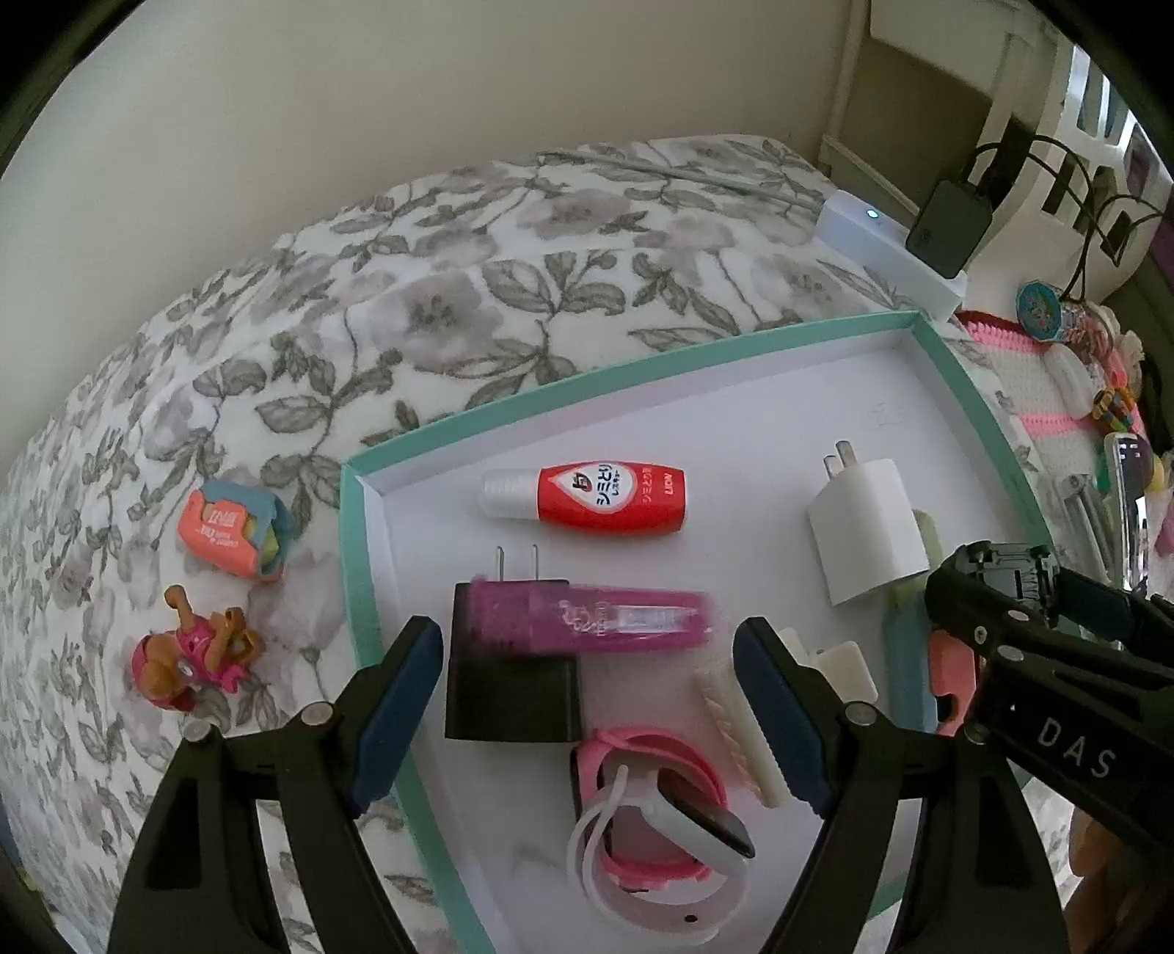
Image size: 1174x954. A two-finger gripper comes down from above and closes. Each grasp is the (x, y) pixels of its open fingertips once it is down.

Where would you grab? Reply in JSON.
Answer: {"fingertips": [[803, 475], [899, 611]]}

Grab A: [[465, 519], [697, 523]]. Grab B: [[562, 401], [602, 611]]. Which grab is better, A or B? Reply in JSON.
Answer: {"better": "A", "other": "blocked"}

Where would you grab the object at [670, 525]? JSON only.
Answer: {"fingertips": [[579, 569], [580, 453]]}

